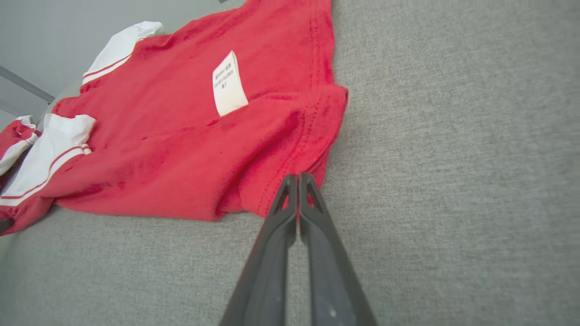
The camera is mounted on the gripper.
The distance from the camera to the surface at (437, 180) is 4.2 inches.
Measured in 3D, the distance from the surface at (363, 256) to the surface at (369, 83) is 4.1 inches.
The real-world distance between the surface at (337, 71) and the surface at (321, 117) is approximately 2.3 inches.
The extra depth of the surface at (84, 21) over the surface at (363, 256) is 22.2 inches.
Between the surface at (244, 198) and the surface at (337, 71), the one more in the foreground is the surface at (244, 198).
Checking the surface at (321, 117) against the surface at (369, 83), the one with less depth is the surface at (321, 117).
